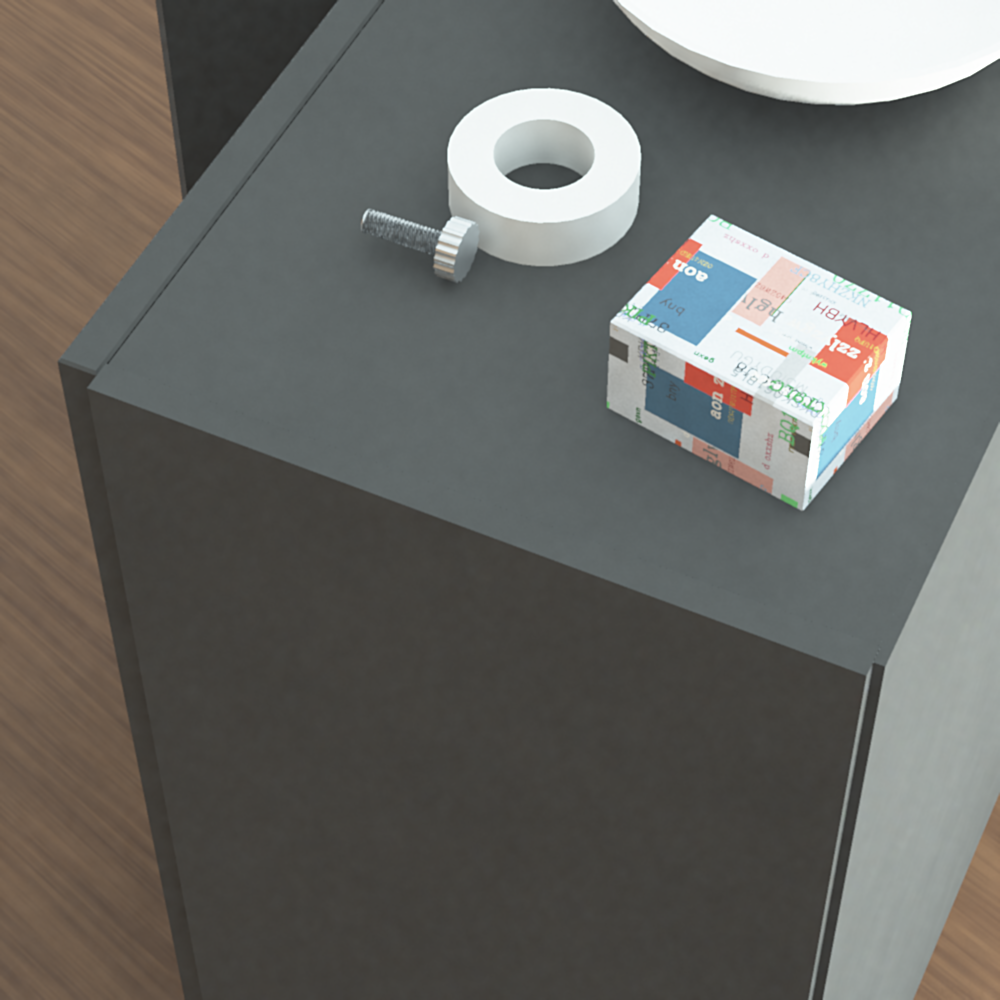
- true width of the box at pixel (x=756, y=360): 8cm
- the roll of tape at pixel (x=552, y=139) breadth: 6cm
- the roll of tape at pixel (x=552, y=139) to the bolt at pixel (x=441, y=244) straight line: 6cm
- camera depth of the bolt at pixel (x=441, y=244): 80cm
